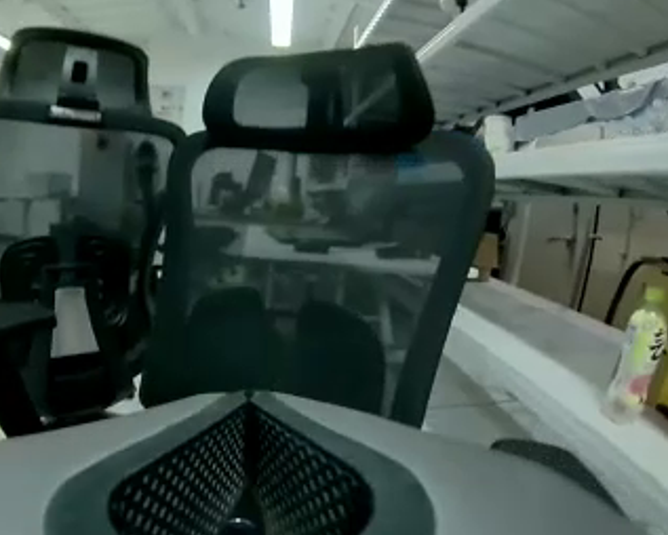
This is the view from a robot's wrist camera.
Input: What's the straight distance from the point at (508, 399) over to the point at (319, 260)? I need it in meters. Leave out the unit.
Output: 1.199
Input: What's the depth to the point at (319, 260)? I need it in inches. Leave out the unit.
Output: 17.8
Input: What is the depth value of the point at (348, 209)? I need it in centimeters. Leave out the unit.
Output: 45.3
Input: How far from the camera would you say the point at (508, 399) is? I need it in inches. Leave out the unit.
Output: 48.4
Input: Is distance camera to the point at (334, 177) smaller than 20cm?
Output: no
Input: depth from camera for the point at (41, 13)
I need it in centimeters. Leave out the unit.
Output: 162.1
